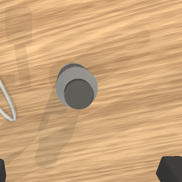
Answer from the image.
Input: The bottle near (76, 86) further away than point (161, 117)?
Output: No
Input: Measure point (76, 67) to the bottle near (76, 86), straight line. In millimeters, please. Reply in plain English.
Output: The estimated distance from the bottle near (76, 86) to point (76, 67) is 36 millimeters.
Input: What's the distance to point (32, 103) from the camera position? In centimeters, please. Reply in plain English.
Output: Point (32, 103) is at a depth of 30.3 centimeters.
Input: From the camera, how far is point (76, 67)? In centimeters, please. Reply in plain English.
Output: In this image, the depth of point (76, 67) is roughly 22.7 centimeters.
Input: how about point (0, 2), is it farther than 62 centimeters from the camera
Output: No
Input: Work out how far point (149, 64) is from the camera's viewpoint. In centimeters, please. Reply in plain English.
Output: The range from the camera to point (149, 64) is 31.6 centimeters.
